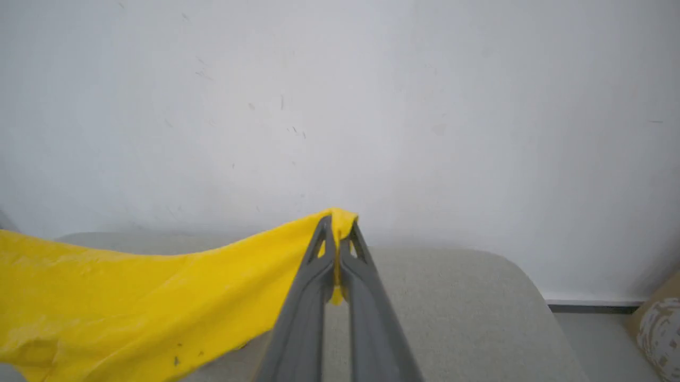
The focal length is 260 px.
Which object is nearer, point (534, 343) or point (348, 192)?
point (534, 343)

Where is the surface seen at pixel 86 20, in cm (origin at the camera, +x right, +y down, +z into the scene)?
(-46.3, -31.4, 45.1)

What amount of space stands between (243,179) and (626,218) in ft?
2.728

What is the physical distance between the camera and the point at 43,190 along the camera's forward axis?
73.7cm

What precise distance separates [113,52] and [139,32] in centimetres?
8.1

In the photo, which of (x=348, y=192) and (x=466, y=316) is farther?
(x=348, y=192)

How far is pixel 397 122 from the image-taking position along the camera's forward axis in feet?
1.580

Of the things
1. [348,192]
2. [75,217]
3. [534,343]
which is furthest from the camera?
[75,217]

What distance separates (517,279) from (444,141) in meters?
0.265

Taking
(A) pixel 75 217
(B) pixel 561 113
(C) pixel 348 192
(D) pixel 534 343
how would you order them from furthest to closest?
(A) pixel 75 217 → (C) pixel 348 192 → (B) pixel 561 113 → (D) pixel 534 343

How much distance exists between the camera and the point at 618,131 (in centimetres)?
42.9

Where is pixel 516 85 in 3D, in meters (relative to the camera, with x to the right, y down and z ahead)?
(0.287, -0.170, 0.416)

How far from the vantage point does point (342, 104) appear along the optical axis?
475 mm

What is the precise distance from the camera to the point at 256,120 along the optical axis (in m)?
0.518

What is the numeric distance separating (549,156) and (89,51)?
2.943 feet

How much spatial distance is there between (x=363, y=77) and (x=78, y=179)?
810mm

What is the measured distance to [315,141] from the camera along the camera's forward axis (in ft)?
1.728

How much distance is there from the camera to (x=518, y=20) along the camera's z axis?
367mm

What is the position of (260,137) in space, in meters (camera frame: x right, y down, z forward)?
(-0.162, -0.110, 0.538)

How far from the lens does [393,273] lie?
0.443 m

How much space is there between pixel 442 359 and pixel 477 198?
339 mm

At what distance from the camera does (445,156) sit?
50.6cm

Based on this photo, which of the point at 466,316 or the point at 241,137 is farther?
the point at 241,137
